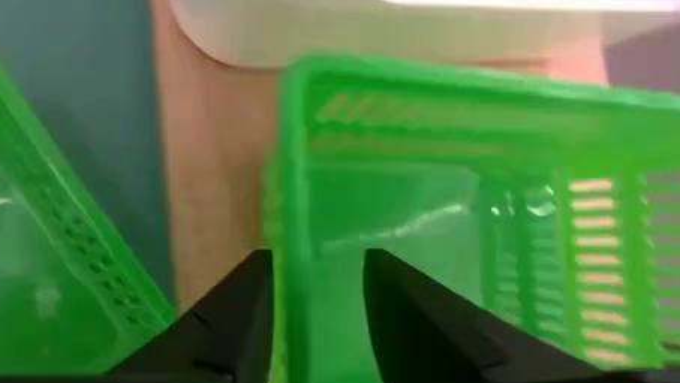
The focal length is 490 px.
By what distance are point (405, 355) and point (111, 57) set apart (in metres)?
0.157

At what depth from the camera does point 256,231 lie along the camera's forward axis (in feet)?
0.518

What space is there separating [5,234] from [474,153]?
6.52 inches

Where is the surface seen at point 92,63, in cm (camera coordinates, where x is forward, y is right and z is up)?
(17.5, -9.3, 4.8)

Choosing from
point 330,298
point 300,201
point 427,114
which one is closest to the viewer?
point 300,201

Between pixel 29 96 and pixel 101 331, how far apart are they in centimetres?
8.8

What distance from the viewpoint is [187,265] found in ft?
0.488

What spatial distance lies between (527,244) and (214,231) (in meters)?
0.128

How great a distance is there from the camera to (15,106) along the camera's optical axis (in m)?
0.120

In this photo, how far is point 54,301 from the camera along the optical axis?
0.514ft

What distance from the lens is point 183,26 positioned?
0.525ft

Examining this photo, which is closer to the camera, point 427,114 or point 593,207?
point 427,114

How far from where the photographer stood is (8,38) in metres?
0.162

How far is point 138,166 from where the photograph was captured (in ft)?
0.581

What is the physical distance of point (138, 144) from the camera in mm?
178

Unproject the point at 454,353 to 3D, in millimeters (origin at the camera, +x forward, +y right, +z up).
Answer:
(67, 15, -22)

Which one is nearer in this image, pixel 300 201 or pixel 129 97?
pixel 300 201

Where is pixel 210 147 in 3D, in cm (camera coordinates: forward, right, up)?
(15.7, -4.3, 1.4)

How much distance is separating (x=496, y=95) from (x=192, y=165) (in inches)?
3.61

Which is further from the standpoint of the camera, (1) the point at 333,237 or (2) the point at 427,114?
(1) the point at 333,237

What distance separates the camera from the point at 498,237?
0.678 feet

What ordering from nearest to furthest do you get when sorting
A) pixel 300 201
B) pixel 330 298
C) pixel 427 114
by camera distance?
pixel 300 201 < pixel 427 114 < pixel 330 298

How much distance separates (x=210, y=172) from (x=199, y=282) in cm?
3.5
